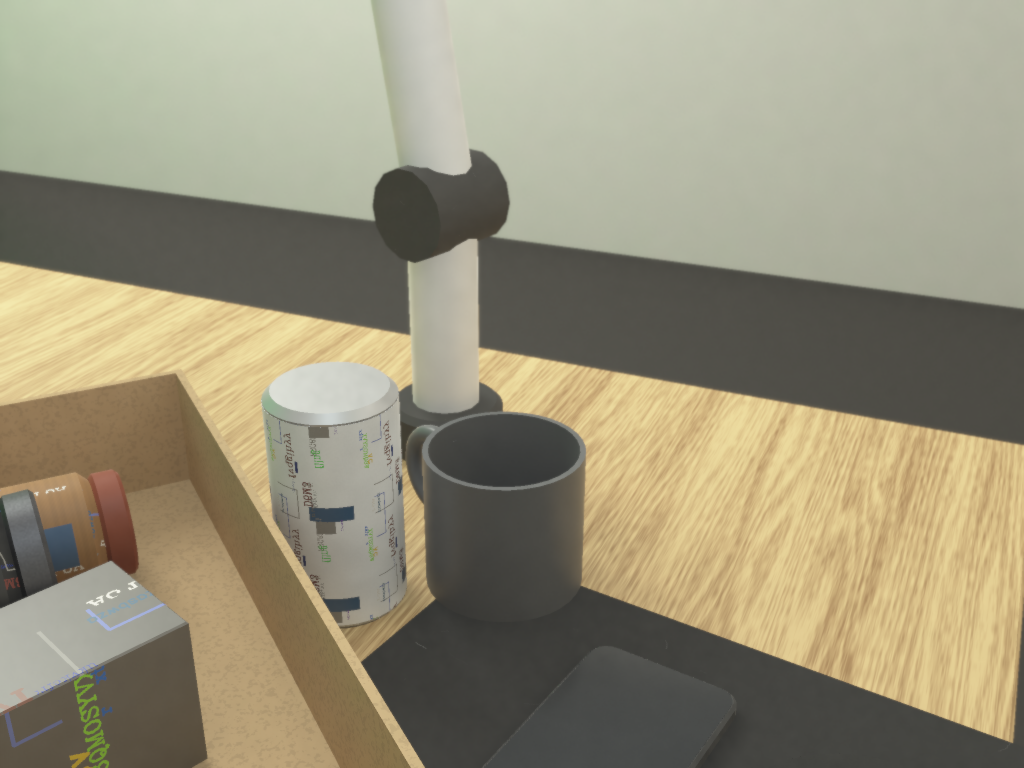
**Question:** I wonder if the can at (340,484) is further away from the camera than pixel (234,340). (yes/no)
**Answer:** No

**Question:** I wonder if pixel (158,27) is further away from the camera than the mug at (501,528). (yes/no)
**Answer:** Yes

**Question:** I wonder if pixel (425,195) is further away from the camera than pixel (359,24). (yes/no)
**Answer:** No

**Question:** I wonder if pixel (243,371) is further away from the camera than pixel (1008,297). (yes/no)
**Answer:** No

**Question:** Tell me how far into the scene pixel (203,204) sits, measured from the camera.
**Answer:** Pixel (203,204) sits 3417 mm from the camera.

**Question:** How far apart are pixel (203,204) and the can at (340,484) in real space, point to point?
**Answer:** The direct distance between pixel (203,204) and the can at (340,484) works out to 3025 mm.

